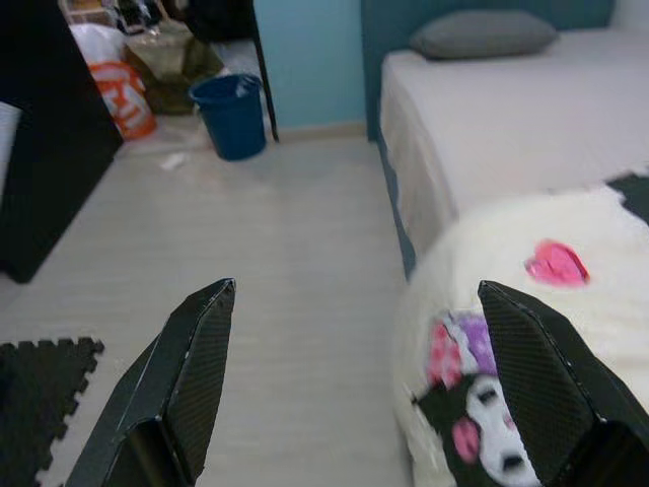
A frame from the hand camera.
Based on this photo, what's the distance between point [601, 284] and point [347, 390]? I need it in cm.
57.3 cm
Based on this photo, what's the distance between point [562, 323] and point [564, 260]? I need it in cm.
45.1 cm
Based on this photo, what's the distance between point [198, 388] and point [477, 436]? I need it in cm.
38.0 cm
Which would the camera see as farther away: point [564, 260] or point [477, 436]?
Point [564, 260]
